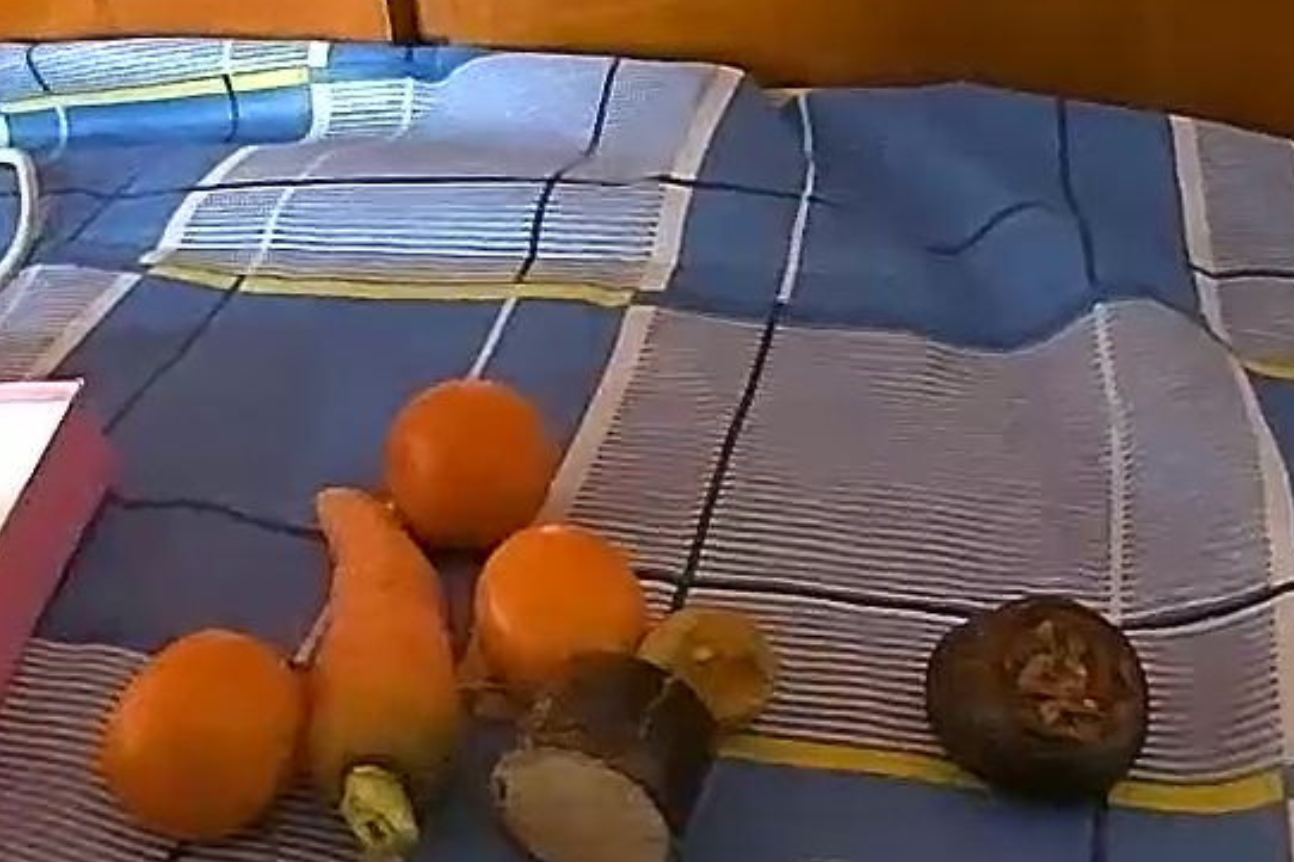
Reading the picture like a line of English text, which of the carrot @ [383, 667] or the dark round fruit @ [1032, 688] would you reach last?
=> the dark round fruit
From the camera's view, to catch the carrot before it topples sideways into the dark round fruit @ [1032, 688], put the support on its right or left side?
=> right
